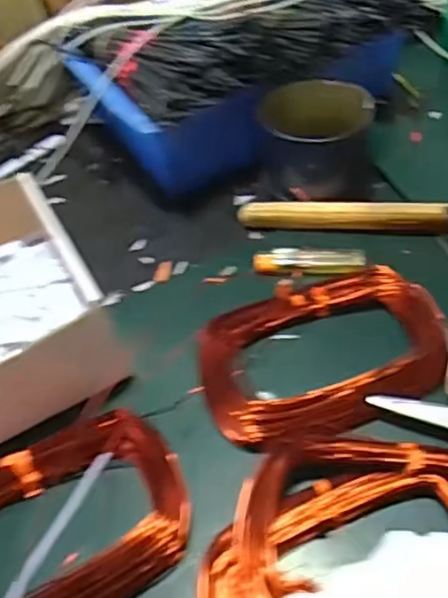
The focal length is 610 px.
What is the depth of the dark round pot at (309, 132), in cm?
54.7
